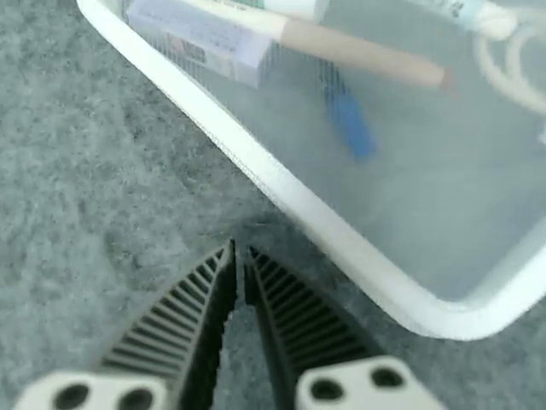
> What distance separates the pouch at (342, 243) from the camera?
1. 339 mm 2. 143 mm 3. 221 mm 4. 93 mm
2. 143 mm
> What distance separates the spot at pixel (151, 392) from the camera?
1. 36 mm 2. 70 mm 3. 137 mm
2. 70 mm
> What distance separates the spot at pixel (505, 158) from the camera?
1. 300 mm 2. 211 mm 3. 149 mm
3. 149 mm
> What distance separates the spot at pixel (59, 303) from the camera?
1. 341 mm 2. 163 mm
2. 163 mm
> What distance separates the spot at pixel (278, 79) from the camera?
1. 164 mm 2. 80 mm
1. 164 mm
> What distance separates the spot at pixel (135, 24) from the camera?
1. 108 mm 2. 66 mm 3. 175 mm 4. 41 mm
3. 175 mm
